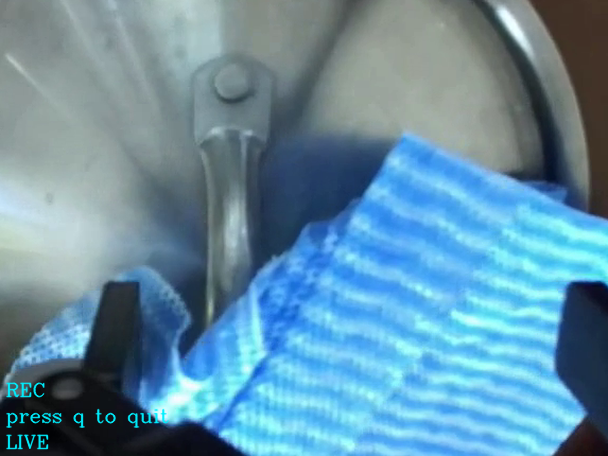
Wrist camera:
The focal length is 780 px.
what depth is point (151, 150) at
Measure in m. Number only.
0.199
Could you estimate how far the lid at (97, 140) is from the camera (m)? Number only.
0.197
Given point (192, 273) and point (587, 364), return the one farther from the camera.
point (192, 273)
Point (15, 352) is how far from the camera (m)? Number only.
0.217
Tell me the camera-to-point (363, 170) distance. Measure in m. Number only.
0.205
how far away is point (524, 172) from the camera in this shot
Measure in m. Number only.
0.211
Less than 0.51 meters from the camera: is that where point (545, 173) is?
yes
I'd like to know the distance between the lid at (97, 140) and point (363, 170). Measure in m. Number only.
0.070
